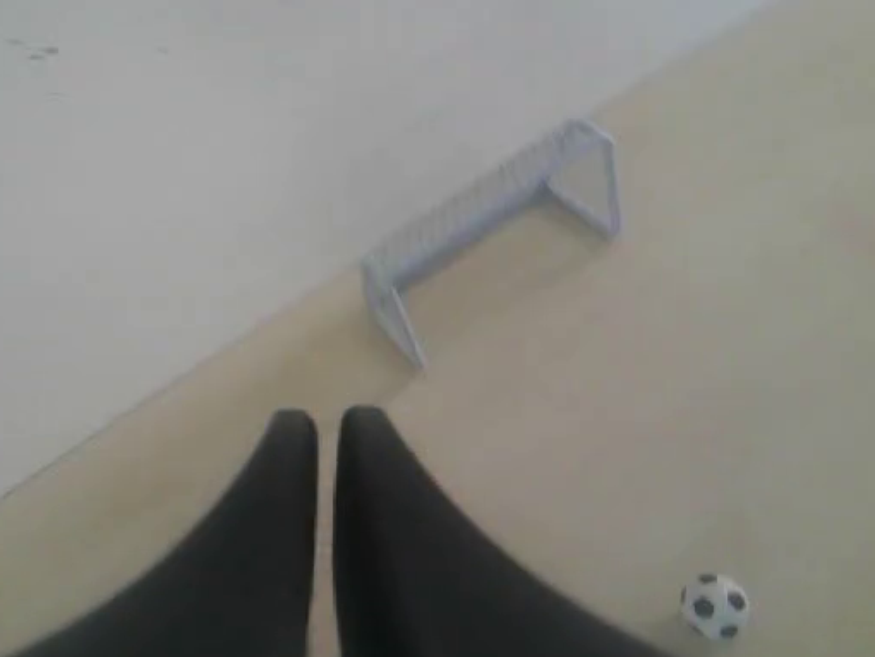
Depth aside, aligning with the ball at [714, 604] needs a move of 8.2 inches right and 10.0 inches down.
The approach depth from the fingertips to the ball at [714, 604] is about 10.8 inches.
